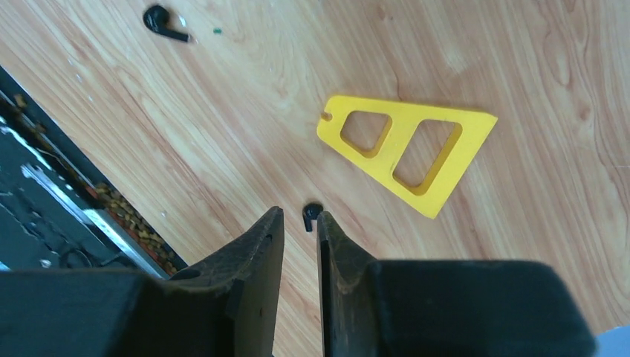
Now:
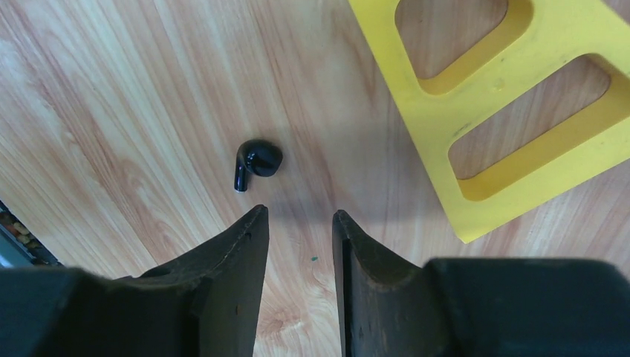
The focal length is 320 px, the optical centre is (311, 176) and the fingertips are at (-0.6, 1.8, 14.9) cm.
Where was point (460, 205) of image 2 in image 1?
[416, 200]
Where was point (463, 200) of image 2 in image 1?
[415, 197]
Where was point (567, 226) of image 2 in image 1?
[494, 191]
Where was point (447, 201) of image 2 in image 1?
[408, 200]
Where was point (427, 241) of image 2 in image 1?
[420, 227]
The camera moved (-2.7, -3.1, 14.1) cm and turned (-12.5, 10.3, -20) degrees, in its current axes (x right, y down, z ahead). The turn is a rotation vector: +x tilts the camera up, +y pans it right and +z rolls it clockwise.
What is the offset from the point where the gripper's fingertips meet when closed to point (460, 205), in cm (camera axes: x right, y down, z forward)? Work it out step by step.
Same point in image 1: (416, 200)
Lens distortion: small
Without the rotation = (416, 200) rotated by (12.5, -10.3, 20) degrees = (354, 155)
Shift in x = 354 - 460 = -106 px
Pixels from centre = 354 - 311 = 43 px
Depth = (focal length · move right - pixels from centre · move ahead) / shift = (320 · (-2.7) - 43 · 14.1) / (-106) = (-864 - 606.3) / (-106) = -1470.3 / (-106) = 13.9 cm
Right of the camera = (x - centre x) · depth / focal length = (460 - 311) · 13.9 / 320 = 6.5 cm
Down from the camera = (y - centre y) · depth / focal length = (205 - 176) · 13.9 / 320 = 1.3 cm
Offset = (right, down, depth) - fingertips = (6.5, 1.3, 13.9) - (-0.6, 1.8, 14.9) = (7.1, -0.5, -1.0) cm
Would closing now pinch that exact spot? no
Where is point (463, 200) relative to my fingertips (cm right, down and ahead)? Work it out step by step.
Same point in image 1: (415, 197)
Lens distortion: small
Without the rotation = (415, 197) rotated by (12.5, -10.3, 20) degrees = (354, 152)
Shift in x = 354 - 463 = -109 px
Pixels from centre = 354 - 311 = 43 px
Depth = (focal length · move right - pixels from centre · move ahead) / shift = (320 · (-2.7) - 43 · 14.1) / (-109) = (-864 - 606.3) / (-109) = -1470.3 / (-109) = 13.5 cm
Right of the camera = (x - centre x) · depth / focal length = (463 - 311) · 13.5 / 320 = 6.4 cm
Down from the camera = (y - centre y) · depth / focal length = (200 - 176) · 13.5 / 320 = 1.0 cm
Offset = (right, down, depth) - fingertips = (6.4, 1.0, 13.5) - (-0.6, 1.8, 14.9) = (7.0, -0.8, -1.4) cm
Would closing now pinch that exact spot? no
